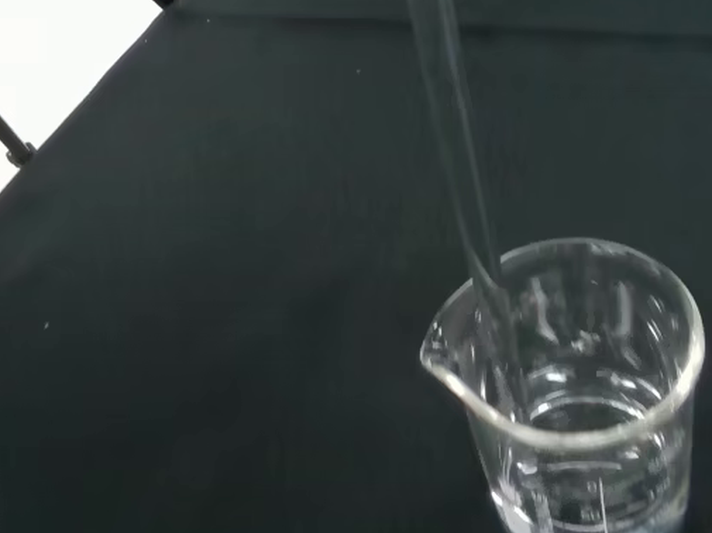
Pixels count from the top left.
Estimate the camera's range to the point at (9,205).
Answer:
19.5in.
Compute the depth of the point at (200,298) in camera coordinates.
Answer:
16.1in.
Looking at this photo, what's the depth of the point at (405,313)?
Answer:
14.6in.
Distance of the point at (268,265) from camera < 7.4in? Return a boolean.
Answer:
False
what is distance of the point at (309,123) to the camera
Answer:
18.6in.
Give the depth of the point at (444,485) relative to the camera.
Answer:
12.4in.
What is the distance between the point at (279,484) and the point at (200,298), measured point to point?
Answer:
4.4in.
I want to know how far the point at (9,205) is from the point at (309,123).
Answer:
7.0in.
